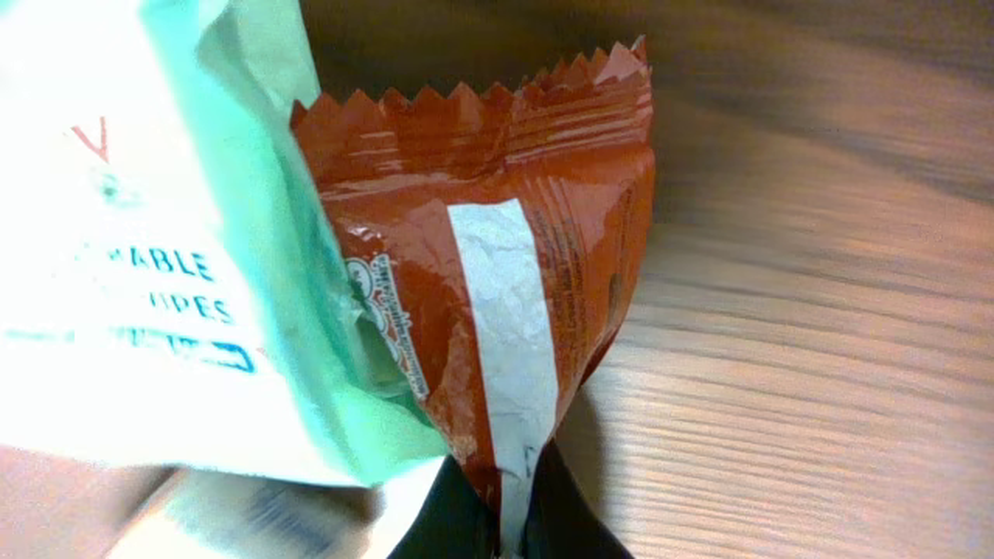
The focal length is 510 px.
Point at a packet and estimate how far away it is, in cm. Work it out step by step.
Location: (521, 264)
Opposite edges: (468, 87), (535, 472)
Span in the image = √((535 − 468)² + (472 − 87)²) = 391 px
Actual span ≈ 5.6 cm
Depth = focal length × actual span ÷ span in the image = 510 × 5.6 ÷ 391 = 7.3 cm
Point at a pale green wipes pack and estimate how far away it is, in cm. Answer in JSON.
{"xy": [148, 264], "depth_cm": 9.6}
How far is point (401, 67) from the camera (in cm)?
7.8
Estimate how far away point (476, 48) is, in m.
0.076
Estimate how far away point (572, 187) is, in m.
0.074
